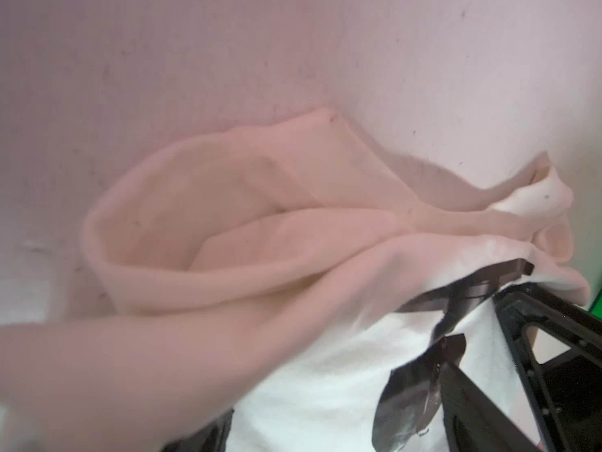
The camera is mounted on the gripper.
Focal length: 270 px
What distance is the point at (379, 297) from the camera at?
Answer: 90 millimeters
Tell me whether the point at (423, 5) is closer to the camera than the point at (158, 3). Reply YES or NO.
Answer: NO
Give me the range from the camera to the point at (587, 41).
Answer: 124 millimeters
Estimate the distance that separates the point at (257, 12) and the point at (39, 102).
Answer: 51 millimeters
Kindly provide the distance between the point at (379, 297) and the point at (158, 3).
Answer: 93 millimeters
Please tell me the depth of the point at (39, 102) as seen from the camera.
Answer: 65 millimeters
What distance is there between the point at (423, 5) and the point at (48, 277)?
Answer: 131 millimeters
